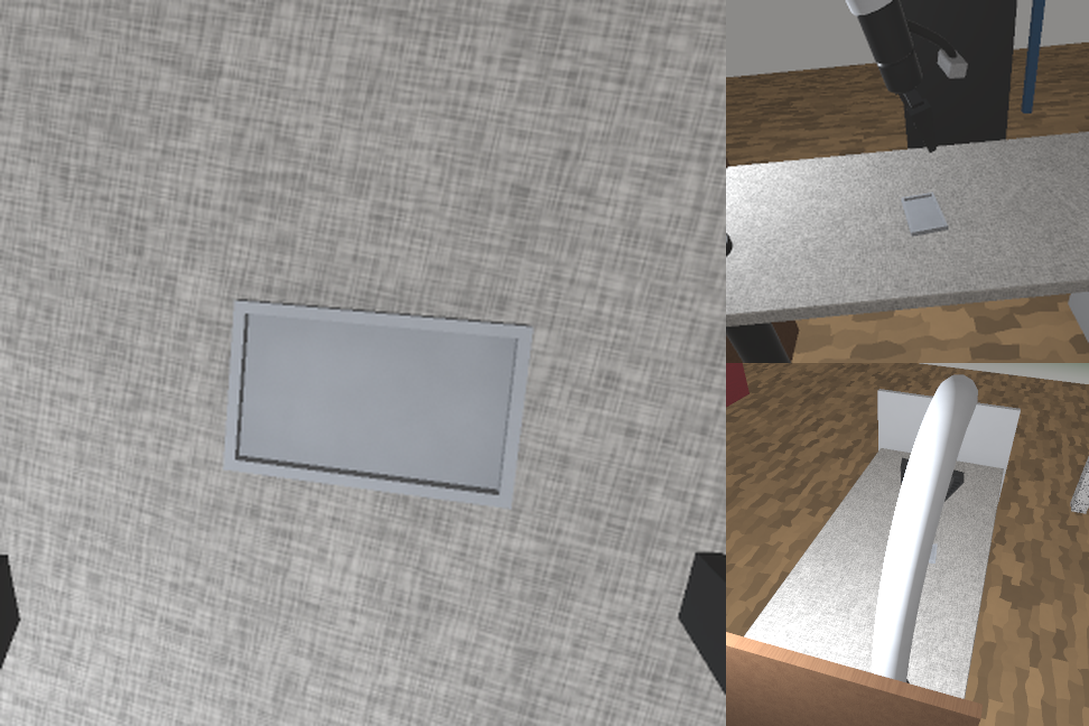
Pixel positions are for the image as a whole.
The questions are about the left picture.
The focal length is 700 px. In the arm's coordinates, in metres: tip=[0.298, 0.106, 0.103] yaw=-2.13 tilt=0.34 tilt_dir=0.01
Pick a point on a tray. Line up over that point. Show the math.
Tray: at (379, 401)
Spot straight below the gripper: (388, 380)
Offset right in the picture ≈ -0.005 m
Offset up in the picture ≈ -0.009 m
Picture right, in the arm's axes = (cos(yaw), sin(yaw)) = (cos(-2.13), sin(-2.13)) = (-0.531, -0.848)
Picture up, in the arm's axes = (-sin(yaw), cos(yaw)) = (0.848, -0.531)
Move = offset right × picture right + offset up × picture up = -0.005 × (-0.531, -0.848) + (-0.009) × (0.848, -0.531) = (-0.005, 0.009) m
Goal = tip + move = (0.298, 0.106) + (-0.005, 0.009) = (0.293, 0.115) m
Distance to move = √((-0.005)² + 0.009²) = 0.010 m
Lined up before moving (within 0.02 m)? 0.010 < 0.02, so yes
